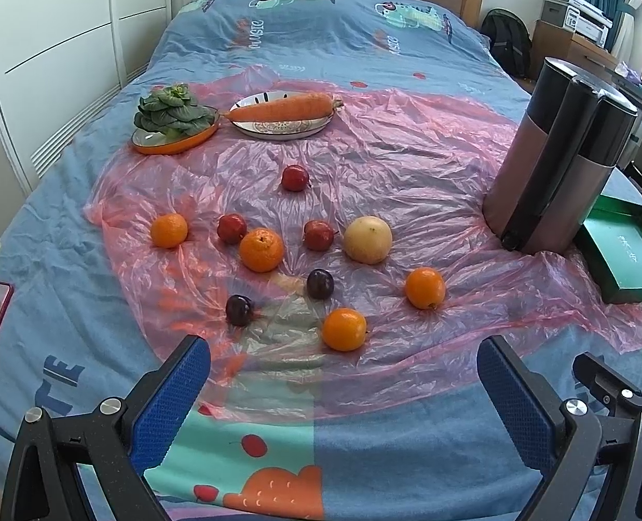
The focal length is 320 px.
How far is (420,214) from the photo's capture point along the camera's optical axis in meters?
0.38

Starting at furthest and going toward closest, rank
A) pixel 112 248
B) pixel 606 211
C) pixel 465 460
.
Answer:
1. pixel 606 211
2. pixel 112 248
3. pixel 465 460

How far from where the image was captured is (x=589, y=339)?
0.836ft

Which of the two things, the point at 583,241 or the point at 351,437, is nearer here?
the point at 351,437

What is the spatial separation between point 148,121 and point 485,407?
24.06 inches

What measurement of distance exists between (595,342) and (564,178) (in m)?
0.19

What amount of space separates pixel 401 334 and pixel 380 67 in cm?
83.5

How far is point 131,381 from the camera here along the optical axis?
237 millimetres

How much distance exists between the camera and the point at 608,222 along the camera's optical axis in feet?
1.30

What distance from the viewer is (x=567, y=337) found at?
260 mm

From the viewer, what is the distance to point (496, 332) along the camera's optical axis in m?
0.28

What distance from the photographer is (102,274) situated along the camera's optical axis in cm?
30.5

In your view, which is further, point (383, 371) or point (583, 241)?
point (583, 241)

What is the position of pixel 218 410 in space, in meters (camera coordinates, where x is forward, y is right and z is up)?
(0.225, -0.083, -0.120)

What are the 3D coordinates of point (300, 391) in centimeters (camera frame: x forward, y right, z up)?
(24.4, -1.8, -10.6)

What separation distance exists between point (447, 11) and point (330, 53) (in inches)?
32.67

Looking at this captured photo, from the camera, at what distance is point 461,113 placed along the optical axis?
59.8 centimetres

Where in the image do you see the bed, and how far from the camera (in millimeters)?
(391,441), 209 millimeters
